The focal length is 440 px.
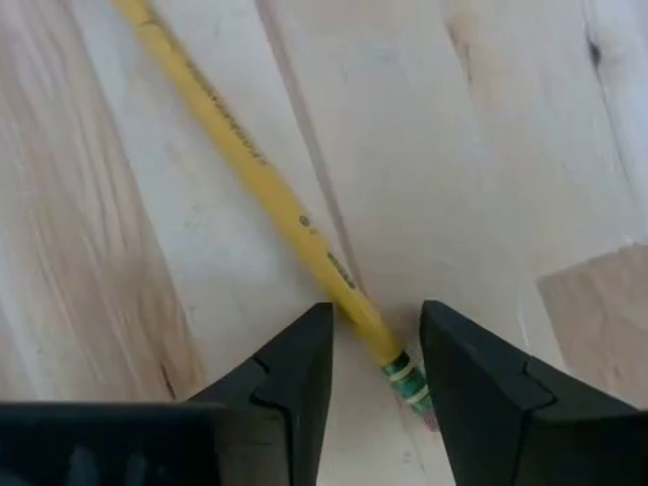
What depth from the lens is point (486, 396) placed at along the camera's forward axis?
0.068 metres

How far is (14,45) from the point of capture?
0.108 m

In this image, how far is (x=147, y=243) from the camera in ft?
0.352

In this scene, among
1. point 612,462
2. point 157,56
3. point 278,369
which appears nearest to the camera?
point 612,462

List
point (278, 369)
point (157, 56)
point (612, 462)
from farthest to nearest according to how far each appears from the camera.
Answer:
point (157, 56), point (278, 369), point (612, 462)

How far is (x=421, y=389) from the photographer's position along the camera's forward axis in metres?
0.103

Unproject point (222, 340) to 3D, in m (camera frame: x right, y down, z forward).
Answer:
(-0.025, 0.024, 0.107)

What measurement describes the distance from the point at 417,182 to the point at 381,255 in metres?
0.020

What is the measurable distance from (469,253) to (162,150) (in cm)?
7.9

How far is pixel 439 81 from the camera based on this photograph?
0.348 feet

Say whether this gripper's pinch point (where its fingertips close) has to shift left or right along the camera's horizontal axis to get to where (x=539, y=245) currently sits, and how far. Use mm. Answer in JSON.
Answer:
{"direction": "right", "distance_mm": 39}

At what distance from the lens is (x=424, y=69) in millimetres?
106

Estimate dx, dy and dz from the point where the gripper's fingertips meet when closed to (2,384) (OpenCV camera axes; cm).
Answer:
(-9.4, 1.5, 0.1)

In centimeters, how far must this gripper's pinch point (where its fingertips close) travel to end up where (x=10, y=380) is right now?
9.3

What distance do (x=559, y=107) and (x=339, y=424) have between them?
0.095 meters

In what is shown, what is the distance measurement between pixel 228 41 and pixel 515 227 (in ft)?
0.274

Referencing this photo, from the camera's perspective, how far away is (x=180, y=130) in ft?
0.352

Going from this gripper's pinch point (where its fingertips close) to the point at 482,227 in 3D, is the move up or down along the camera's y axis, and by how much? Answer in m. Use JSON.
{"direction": "up", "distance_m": 0.024}

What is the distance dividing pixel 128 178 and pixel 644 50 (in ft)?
0.428

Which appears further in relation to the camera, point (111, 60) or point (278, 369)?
point (111, 60)

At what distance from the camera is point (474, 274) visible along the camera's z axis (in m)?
0.107

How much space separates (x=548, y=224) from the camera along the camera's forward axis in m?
0.106

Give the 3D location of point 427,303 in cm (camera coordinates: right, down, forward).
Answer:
(2.4, 1.4, 10.2)

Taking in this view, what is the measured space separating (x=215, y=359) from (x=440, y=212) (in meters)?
0.066

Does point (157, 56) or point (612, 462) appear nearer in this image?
point (612, 462)

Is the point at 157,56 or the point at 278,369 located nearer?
the point at 278,369

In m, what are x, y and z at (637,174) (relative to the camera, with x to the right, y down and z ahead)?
(0.078, -0.017, 0.105)
